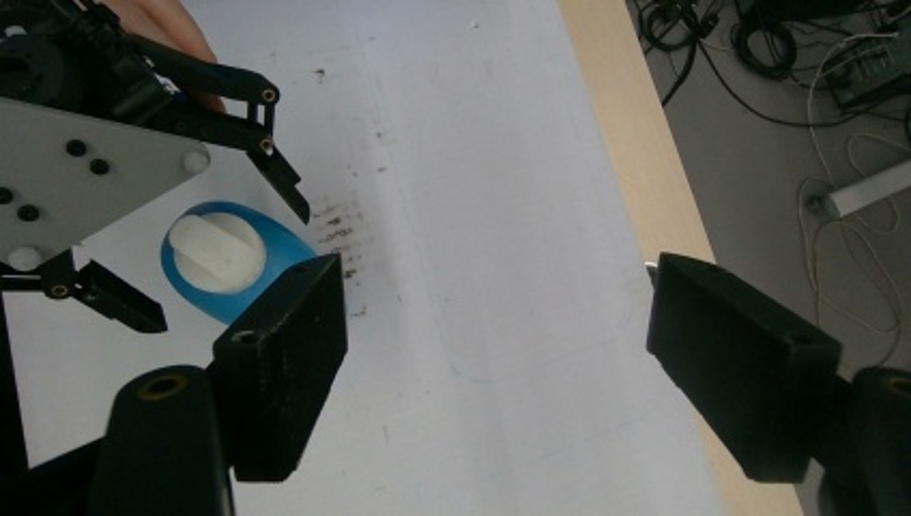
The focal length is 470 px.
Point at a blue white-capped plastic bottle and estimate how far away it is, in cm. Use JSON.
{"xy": [228, 250], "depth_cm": 18.4}
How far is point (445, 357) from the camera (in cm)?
38.7
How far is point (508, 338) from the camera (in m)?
0.400
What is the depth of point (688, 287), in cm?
9.1
